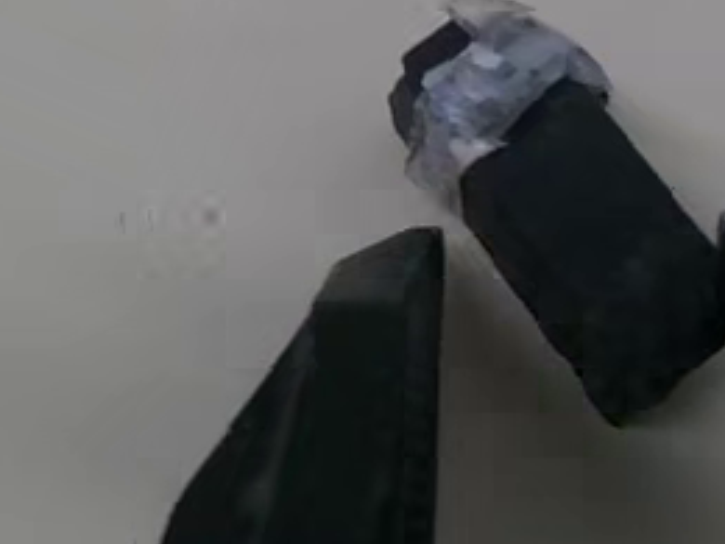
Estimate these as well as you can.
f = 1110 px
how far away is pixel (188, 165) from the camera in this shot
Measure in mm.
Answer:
~116 mm
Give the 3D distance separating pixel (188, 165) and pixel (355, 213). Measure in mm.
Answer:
~18 mm
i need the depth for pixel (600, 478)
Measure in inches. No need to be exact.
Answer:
~4 in
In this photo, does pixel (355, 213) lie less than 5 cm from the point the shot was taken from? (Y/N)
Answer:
N
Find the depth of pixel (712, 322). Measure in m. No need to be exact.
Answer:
~0.09 m
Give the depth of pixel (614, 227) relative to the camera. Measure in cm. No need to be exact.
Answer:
~9 cm
